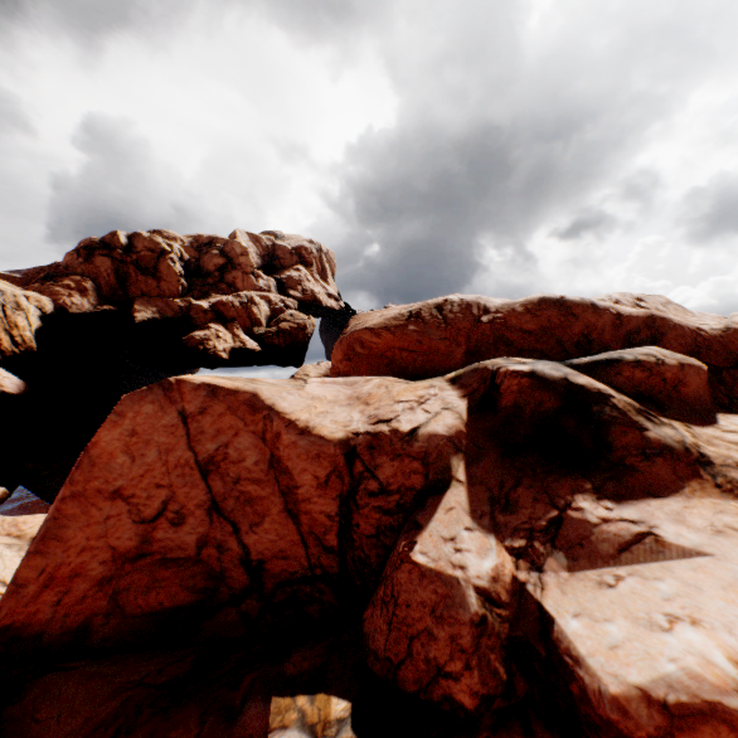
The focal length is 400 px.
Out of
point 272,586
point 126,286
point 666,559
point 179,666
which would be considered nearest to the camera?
point 666,559

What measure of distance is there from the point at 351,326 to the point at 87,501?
19.1 metres

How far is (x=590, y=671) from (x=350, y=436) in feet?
36.4

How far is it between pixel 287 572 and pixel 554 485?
1183 centimetres

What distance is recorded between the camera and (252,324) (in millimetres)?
66167

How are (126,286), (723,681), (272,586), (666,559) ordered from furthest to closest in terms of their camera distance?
(126,286) > (272,586) > (666,559) > (723,681)

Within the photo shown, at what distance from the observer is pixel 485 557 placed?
13.2m

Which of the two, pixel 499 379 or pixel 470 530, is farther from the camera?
pixel 499 379

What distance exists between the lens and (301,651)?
48.9 ft

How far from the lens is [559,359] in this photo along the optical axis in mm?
23208

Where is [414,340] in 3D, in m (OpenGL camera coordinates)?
(3.02, 1.85, -26.13)

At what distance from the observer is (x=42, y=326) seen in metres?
48.5

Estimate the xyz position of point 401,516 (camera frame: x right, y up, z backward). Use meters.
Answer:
(1.31, -5.91, -16.25)

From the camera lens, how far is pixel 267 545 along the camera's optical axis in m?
18.1

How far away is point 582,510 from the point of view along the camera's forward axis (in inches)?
566

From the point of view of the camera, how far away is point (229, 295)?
235ft

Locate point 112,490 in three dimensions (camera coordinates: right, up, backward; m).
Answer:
(-11.53, -5.47, -18.63)

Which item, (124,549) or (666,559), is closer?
(666,559)

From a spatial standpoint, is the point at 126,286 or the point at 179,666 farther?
the point at 126,286

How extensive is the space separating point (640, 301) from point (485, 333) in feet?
54.3

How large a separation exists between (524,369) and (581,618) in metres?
10.2

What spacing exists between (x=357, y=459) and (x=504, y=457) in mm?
6376

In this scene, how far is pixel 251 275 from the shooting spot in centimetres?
7537
